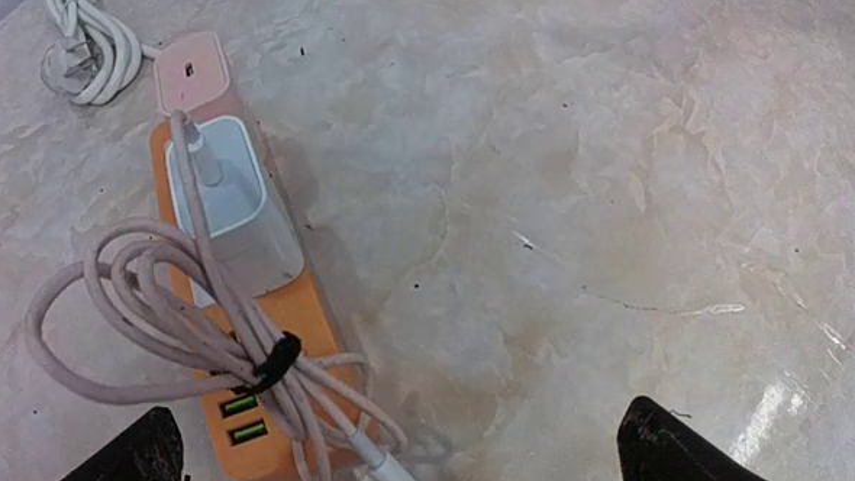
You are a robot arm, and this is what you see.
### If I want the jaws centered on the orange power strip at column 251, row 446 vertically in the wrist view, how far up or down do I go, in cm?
4.4 down

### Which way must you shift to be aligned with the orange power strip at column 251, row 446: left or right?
left

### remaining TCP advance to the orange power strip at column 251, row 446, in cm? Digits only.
2.5

